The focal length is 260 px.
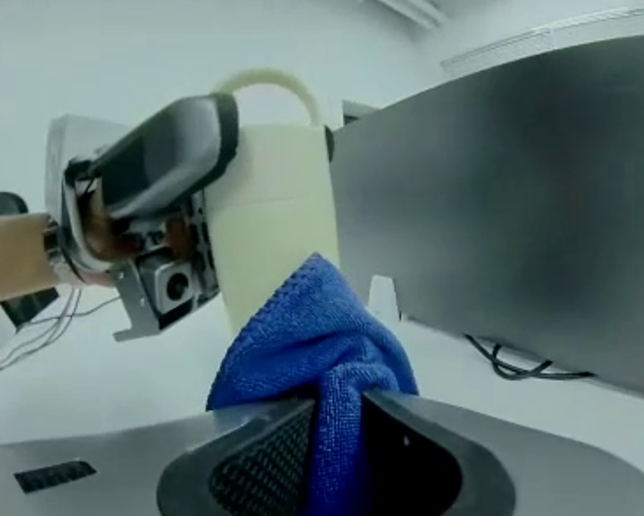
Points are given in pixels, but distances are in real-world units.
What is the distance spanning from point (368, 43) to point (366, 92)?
53.5 cm

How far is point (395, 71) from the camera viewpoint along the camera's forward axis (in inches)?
87.34

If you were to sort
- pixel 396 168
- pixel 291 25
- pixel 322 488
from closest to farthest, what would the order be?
pixel 322 488
pixel 396 168
pixel 291 25

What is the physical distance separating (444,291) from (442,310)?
0.96 inches

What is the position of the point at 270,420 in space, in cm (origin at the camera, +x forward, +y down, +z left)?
(8.2, 5.5, 1.8)

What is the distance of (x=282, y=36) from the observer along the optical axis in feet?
5.32

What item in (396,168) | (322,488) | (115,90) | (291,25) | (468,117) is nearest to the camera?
(322,488)

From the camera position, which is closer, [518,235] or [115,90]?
[518,235]

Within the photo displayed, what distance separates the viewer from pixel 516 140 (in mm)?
177

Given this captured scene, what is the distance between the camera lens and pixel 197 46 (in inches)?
53.14

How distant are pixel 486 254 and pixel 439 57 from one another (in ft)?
10.04

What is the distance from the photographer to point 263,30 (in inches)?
60.77

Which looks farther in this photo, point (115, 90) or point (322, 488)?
point (115, 90)

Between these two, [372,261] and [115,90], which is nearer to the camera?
[372,261]

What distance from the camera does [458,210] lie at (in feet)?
0.79

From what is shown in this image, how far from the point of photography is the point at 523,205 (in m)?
0.18

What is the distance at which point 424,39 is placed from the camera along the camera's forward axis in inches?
89.34

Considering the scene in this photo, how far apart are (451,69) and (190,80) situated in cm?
236.8

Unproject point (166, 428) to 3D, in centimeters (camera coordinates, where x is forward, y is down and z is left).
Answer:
(8.1, 6.3, 5.9)

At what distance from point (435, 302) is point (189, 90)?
1790 mm

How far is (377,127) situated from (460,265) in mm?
188

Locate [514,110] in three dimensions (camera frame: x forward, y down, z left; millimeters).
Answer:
(170, -122, -156)

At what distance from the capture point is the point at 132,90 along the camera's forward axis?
121.1 centimetres
